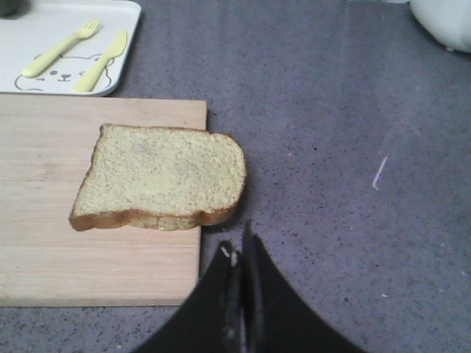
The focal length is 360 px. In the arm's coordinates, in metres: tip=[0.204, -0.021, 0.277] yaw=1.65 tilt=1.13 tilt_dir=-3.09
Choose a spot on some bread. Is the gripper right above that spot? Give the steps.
Bread: at (163, 177)
Going straight down, the gripper lands: below the image
Gap right in the image ≈ -0.063 m
Gap up in the image ≈ 0.160 m
Image right, in the arm's axes = (cos(yaw), sin(yaw)) = (cos(1.65), sin(1.65)) = (-0.079, 0.997)
Image up, in the arm's axes = (-sin(yaw), cos(yaw)) = (-0.997, -0.079)
Move = gap right × image right + gap up × image up = -0.063 × (-0.079, 0.997) + 0.160 × (-0.997, -0.079) = (-0.155, -0.075) m
New position = tip + move = (0.204, -0.021) + (-0.155, -0.075) = (0.049, -0.096) m
Length of the move = √((-0.155)² + (-0.075)²) = 0.172 m
Lined up (within 0.02 m)? 0.172 ≥ 0.02, so no
